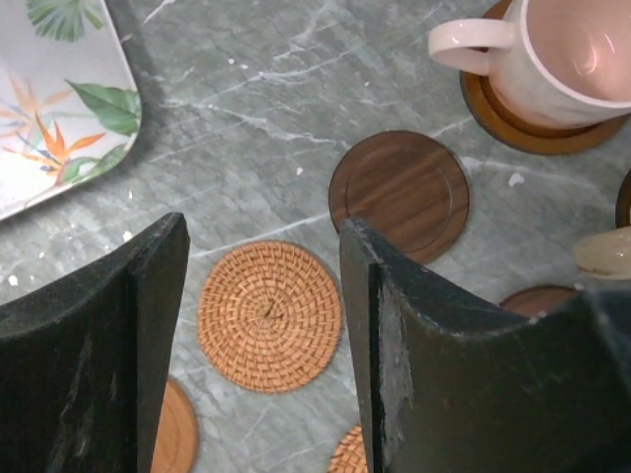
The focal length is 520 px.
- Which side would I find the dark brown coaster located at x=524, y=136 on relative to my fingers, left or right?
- It's right for the dark brown coaster located at x=524, y=136.
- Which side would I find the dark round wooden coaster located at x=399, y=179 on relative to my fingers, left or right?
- It's right for the dark round wooden coaster located at x=399, y=179.
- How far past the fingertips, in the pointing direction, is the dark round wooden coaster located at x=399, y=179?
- The dark round wooden coaster located at x=399, y=179: 4.9 inches.
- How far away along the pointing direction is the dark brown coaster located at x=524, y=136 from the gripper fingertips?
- Approximately 5.4 inches.
